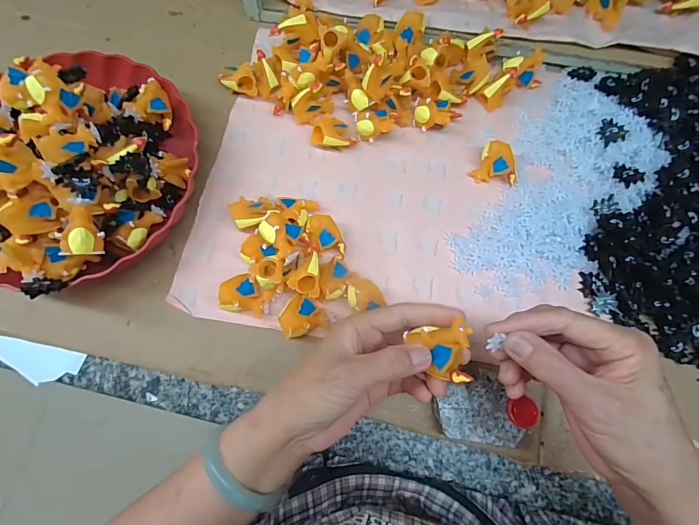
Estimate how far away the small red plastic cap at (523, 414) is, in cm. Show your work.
Opposite edges: (523, 395), (523, 429)
Physical size ≈ 2.9 cm
Size in pixels = 429 - 395 = 34 px
Focal length ≈ 360 px
Depth = focal length · physical size / size in pixels = 360 · 2.9 / 34 = 30.7 cm
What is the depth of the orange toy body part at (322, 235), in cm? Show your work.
Opposite edges: (321, 213), (321, 252)
Physical size ≈ 3.8 cm
Size in pixels = 252 - 213 = 39 px
Depth = focal length · physical size / size in pixels = 360 · 3.8 / 39 = 35.1 cm
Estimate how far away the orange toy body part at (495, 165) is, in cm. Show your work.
Opposite edges: (469, 175), (516, 175)
Physical size ≈ 4.9 cm
Size in pixels = 516 - 469 = 47 px
Depth = focal length · physical size / size in pixels = 360 · 4.9 / 47 = 37.5 cm
